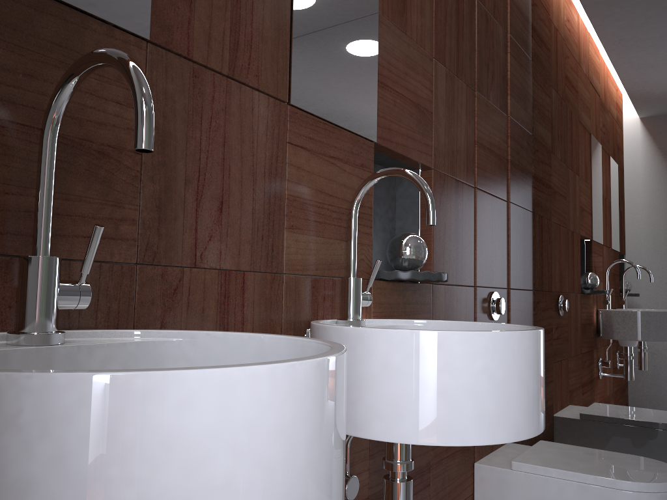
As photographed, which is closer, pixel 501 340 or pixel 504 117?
pixel 501 340

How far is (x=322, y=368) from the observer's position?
45cm

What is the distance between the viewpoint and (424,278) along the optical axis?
1.34 m

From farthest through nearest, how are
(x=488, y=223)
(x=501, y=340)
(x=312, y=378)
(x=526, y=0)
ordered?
(x=526, y=0) → (x=488, y=223) → (x=501, y=340) → (x=312, y=378)

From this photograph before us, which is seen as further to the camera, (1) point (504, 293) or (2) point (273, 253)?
(1) point (504, 293)

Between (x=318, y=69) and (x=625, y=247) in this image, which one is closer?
(x=318, y=69)

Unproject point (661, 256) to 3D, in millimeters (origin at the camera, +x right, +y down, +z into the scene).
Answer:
(1181, 22, 2081)

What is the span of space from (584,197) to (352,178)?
1362 millimetres

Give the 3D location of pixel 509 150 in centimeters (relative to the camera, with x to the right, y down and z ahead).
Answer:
(65, -37, 213)

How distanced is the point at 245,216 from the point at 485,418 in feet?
1.63

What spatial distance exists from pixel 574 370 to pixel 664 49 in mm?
1242

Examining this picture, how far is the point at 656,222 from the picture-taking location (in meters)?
2.10

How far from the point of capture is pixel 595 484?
1.58 m

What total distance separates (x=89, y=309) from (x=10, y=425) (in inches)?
16.7

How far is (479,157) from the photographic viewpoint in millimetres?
1885

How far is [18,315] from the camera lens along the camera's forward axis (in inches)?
24.3

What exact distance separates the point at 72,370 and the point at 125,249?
459 mm

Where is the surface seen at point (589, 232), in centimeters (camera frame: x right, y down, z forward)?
(98, -7, 222)

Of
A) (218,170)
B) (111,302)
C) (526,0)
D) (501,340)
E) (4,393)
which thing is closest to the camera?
(4,393)

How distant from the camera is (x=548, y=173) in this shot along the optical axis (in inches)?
91.7

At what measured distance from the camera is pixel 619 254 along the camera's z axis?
216 cm

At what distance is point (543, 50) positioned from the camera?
2378mm

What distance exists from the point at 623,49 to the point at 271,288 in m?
1.89
